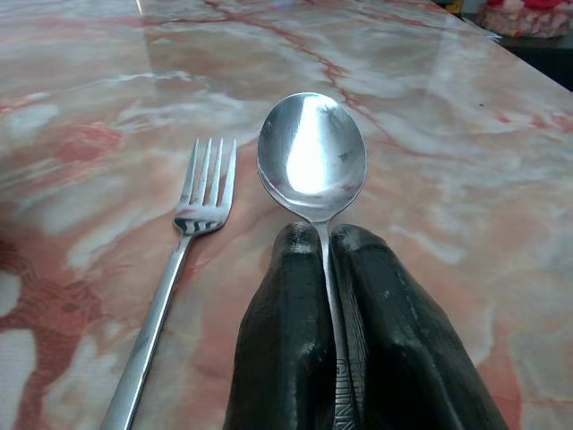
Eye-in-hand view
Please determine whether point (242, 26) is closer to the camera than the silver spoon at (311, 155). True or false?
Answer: False
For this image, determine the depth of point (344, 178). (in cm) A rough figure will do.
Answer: 13
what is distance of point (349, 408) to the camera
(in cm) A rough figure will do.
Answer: 7
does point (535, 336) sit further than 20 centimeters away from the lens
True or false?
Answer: False
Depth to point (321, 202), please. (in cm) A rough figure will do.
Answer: 13
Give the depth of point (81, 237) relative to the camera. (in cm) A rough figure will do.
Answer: 14
